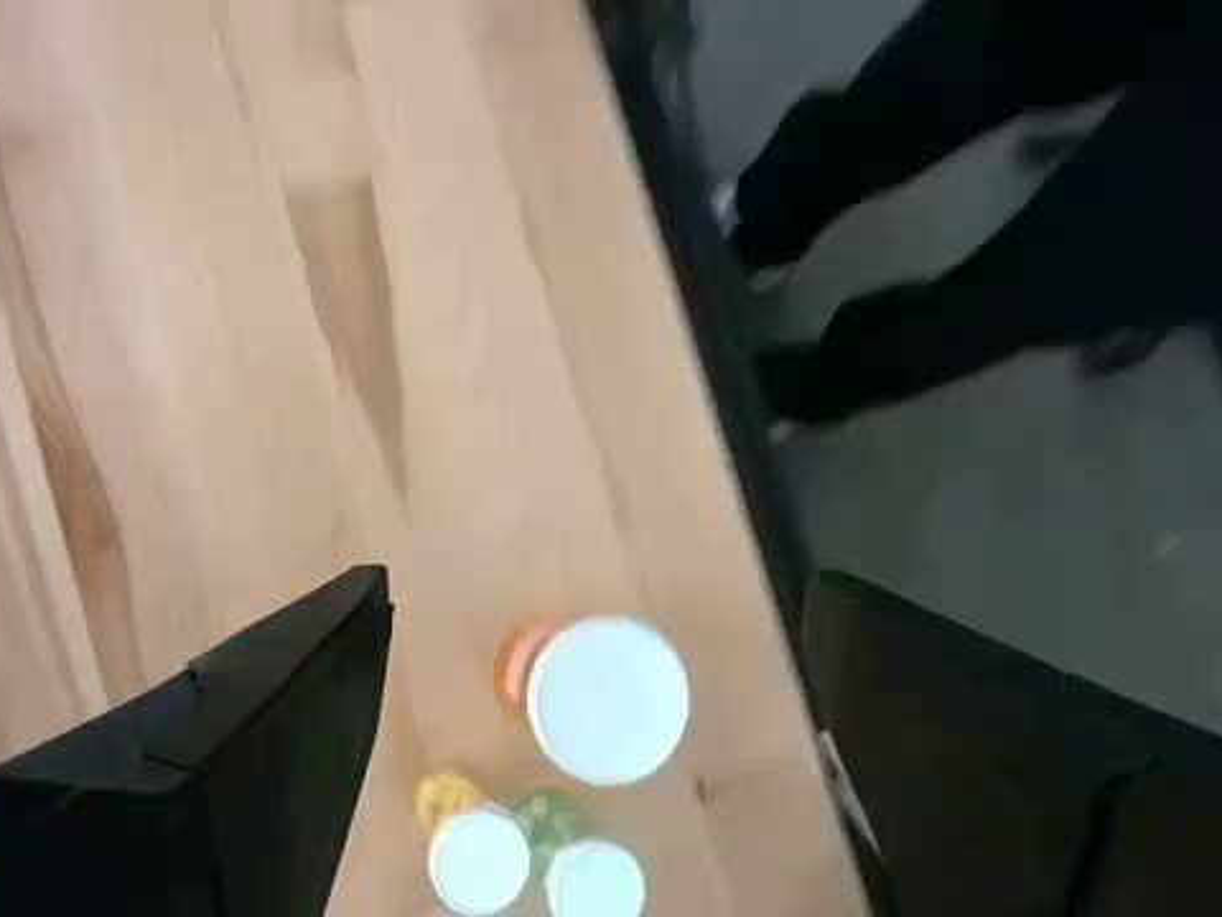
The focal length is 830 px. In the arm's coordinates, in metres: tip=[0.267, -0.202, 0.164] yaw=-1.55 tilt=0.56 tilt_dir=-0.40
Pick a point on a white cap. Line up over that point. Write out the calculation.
White cap: pixel (607, 699)
Where the gripper would land: (433, 603)
Error right in the picture ≈ 0.039 m
Error up in the picture ≈ -0.027 m
Picture right, in the arm's axes = (cos(yaw), sin(yaw)) = (cos(-1.55), sin(-1.55)) = (0.021, -1.000)
Picture up, in the arm's axes = (-sin(yaw), cos(yaw)) = (1.000, 0.021)
Move = error right × picture right + error up × picture up = 0.039 × (0.021, -1.000) + (-0.027) × (1.000, 0.021) = (-0.026, -0.040) m
Goal = tip + move = (0.267, -0.202) + (-0.026, -0.040) = (0.241, -0.242) m
Distance to move = √((-0.026)² + (-0.040)²) = 0.048 m
Lined up to begin with (within 0.02 m)? 0.048 ≥ 0.02, so no
